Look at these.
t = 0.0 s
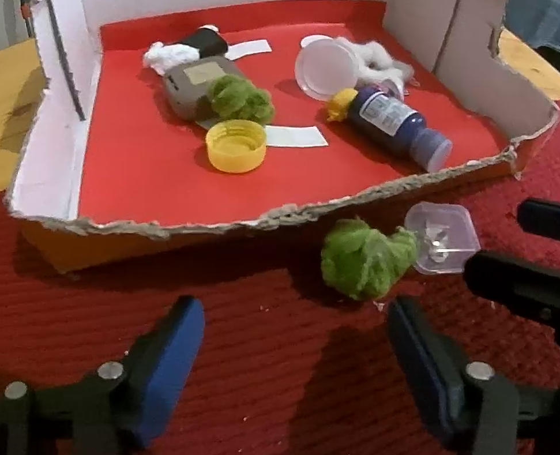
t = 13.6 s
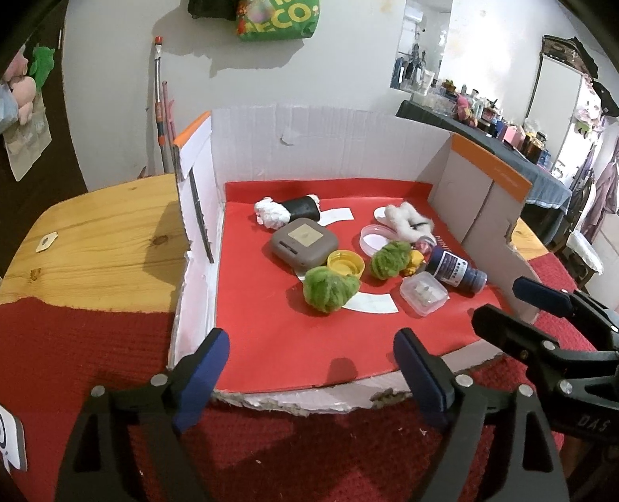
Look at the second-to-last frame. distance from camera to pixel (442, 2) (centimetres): 21.5
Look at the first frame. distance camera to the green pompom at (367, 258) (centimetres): 12.7
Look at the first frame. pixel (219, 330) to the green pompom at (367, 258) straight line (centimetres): 6.3
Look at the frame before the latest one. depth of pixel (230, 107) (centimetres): 17.0
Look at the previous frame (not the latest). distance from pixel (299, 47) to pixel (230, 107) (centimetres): 13.1
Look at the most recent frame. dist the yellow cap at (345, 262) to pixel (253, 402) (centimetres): 13.8
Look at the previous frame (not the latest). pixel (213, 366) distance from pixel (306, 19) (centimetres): 28.4
